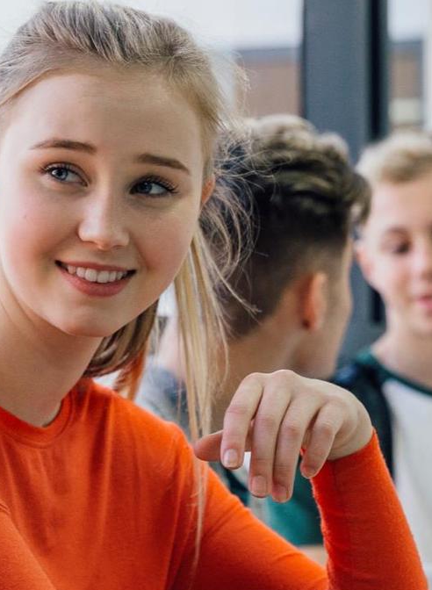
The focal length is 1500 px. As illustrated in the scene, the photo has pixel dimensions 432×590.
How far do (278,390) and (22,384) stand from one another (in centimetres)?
21

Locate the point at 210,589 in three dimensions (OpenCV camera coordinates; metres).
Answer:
(-0.01, 0.26, 1.33)

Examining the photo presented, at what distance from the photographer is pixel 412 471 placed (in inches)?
89.6

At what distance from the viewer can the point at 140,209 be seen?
1218 millimetres

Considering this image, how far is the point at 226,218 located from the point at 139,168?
356mm

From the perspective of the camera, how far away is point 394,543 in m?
1.27

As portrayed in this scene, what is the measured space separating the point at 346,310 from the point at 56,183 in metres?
0.73

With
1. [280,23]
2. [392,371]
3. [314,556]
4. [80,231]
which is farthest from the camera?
[280,23]

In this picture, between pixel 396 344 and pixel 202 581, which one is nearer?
pixel 202 581

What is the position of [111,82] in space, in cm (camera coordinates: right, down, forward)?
(-8, -17, 121)

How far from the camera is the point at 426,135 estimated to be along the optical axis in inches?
95.6

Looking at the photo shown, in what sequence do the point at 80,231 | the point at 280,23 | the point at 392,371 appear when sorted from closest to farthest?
the point at 80,231 < the point at 392,371 < the point at 280,23

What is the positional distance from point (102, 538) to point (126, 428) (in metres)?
0.12

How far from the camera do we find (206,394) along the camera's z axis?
1.41m

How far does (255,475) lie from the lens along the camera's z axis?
112 cm

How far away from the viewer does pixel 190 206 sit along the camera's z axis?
1.25 metres

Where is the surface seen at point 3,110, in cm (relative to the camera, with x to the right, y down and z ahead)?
(-18, -16, 126)

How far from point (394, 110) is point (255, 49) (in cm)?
56

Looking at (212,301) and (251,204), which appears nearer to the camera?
(212,301)

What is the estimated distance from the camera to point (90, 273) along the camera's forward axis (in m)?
1.20

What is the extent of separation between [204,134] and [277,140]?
50 centimetres

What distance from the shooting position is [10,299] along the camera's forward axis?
4.01 feet

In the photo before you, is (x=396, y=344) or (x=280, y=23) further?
(x=280, y=23)
